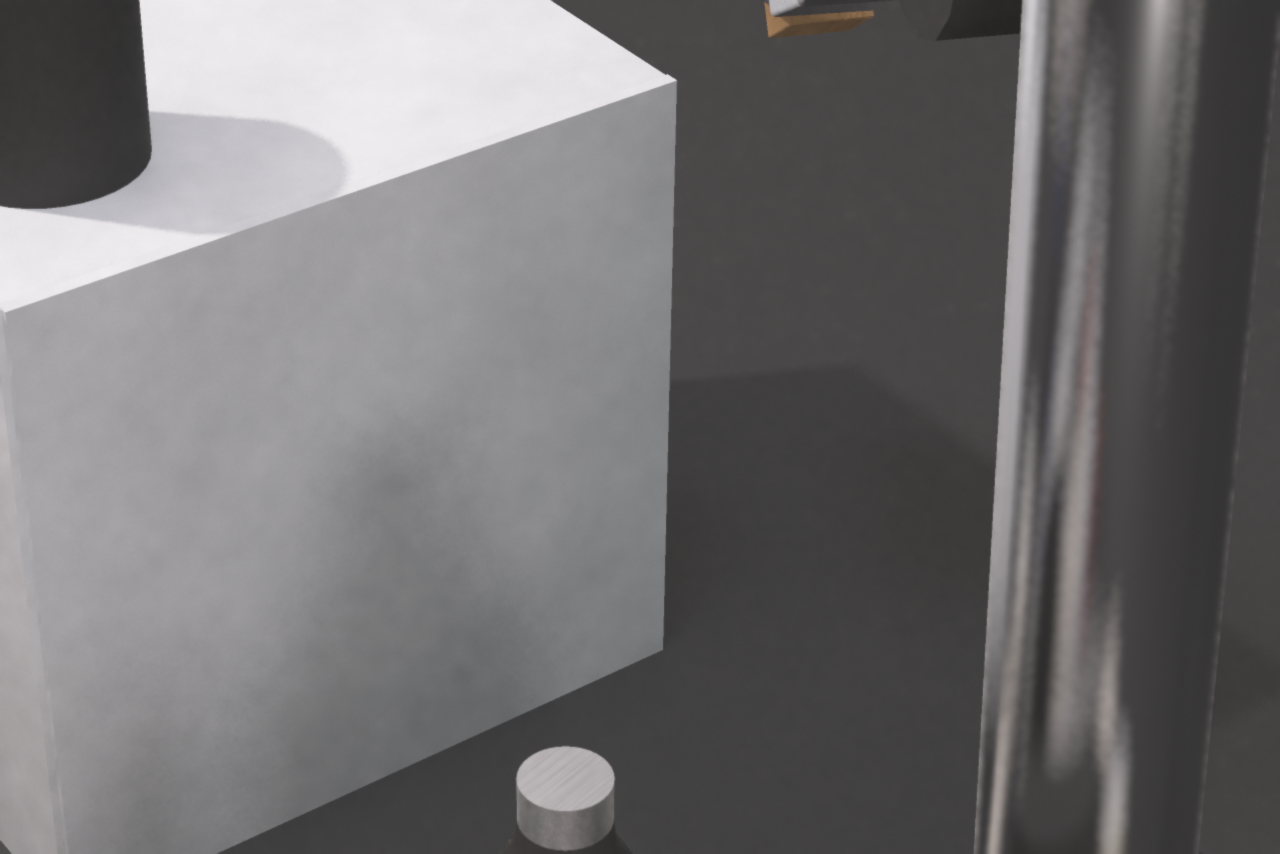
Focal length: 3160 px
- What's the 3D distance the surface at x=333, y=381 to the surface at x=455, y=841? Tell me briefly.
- Best guess: 23 cm.
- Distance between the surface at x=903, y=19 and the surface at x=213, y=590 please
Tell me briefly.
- Somewhere around 89 cm.
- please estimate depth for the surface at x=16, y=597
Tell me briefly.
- Estimated at 127 cm.
